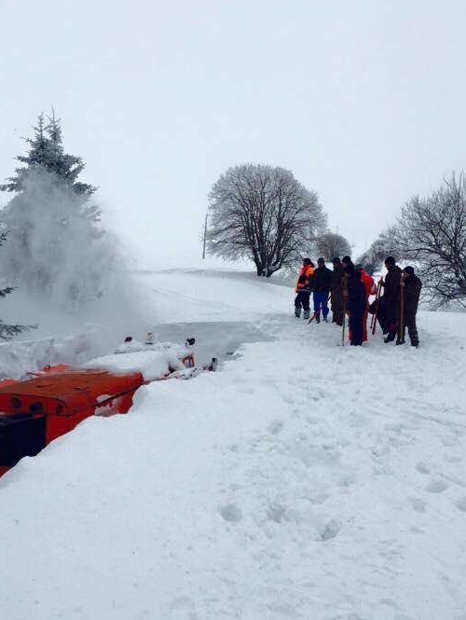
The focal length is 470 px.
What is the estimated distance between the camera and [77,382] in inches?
249

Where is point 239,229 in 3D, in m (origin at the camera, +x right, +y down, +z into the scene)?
(0.54, -6.25, 37.56)

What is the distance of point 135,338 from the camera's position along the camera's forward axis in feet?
52.9

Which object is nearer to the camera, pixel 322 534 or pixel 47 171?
pixel 322 534

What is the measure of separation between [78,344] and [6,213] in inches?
297

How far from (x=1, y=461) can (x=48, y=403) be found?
911 millimetres

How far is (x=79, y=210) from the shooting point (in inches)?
753

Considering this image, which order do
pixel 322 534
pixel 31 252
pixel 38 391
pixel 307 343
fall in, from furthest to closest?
pixel 31 252
pixel 307 343
pixel 38 391
pixel 322 534

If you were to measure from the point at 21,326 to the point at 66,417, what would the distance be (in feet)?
36.1

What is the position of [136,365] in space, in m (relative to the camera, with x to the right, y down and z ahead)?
(-1.56, 0.89, 7.55)

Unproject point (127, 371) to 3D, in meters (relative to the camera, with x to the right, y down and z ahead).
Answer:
(-1.64, 0.95, 7.23)

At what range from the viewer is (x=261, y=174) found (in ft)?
124

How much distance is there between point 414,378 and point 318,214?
30.9 metres

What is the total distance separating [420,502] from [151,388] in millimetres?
3522

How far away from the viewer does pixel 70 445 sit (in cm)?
419

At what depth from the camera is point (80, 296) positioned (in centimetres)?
1857

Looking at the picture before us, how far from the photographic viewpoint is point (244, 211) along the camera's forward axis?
37.1 metres

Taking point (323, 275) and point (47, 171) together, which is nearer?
point (323, 275)

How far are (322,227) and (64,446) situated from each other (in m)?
35.8

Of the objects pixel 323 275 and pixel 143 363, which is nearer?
pixel 143 363

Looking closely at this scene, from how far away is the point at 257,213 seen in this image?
36.8 metres

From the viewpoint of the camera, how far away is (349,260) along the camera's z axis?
11706 millimetres

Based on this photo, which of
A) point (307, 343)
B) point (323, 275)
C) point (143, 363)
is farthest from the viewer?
point (323, 275)
